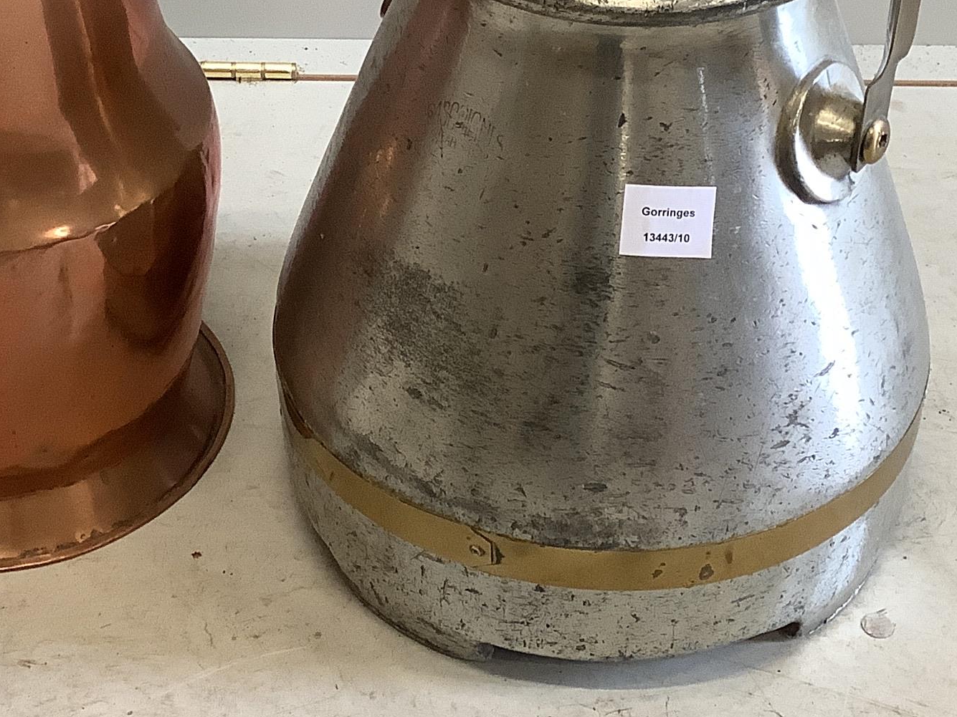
The bucket body @ <606, 249> appears at a camera distance of 31.4 inches.
Checking the jug pedestal foot against the brass band on bucket, the farther from the camera turns out to be the jug pedestal foot.
The estimated depth of the surface at <535, 17> from the camera is 30.8 inches.
Straight-line distance, the brass band on bucket @ <598, 558> to the bucket body @ <606, 249>: 4.5 inches.
The distance between the lens and the surface at <440, 485> is 32.8 inches.
